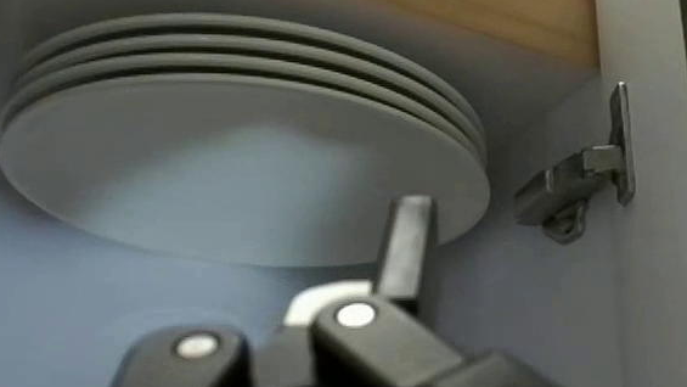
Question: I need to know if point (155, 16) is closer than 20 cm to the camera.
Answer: No.

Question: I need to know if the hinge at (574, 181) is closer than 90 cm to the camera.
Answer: Yes.

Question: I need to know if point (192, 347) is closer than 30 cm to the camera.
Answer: Yes.

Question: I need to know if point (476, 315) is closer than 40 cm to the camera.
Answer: No.

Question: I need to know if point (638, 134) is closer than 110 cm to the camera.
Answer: Yes.

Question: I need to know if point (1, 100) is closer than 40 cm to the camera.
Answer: No.

